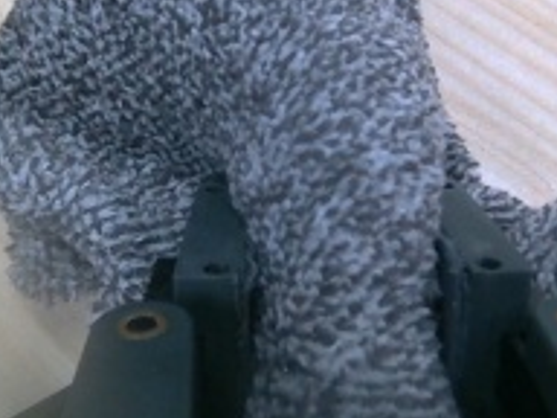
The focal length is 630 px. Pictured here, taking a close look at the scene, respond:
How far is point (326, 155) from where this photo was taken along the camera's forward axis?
0.080m

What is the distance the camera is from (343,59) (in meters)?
0.083

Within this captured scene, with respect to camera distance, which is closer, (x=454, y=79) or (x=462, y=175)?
(x=462, y=175)

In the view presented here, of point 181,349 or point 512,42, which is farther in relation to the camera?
point 512,42

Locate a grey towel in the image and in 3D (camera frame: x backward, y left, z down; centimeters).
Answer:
(265, 82), at (-8.6, 0.2, -1.7)

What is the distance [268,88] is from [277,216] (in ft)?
0.059

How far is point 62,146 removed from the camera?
0.314 ft

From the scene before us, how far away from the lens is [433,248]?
0.078m

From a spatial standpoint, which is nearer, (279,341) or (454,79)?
(279,341)

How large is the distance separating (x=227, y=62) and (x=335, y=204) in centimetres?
2.7

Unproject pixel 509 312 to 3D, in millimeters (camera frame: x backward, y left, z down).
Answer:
(-71, -26, 11)

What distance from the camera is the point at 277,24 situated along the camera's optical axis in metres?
0.086

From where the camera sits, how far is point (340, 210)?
7.8cm

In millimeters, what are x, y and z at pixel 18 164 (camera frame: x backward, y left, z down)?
(-94, 39, -7)

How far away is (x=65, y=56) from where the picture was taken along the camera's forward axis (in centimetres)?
9.3

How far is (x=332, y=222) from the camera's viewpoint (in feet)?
0.254
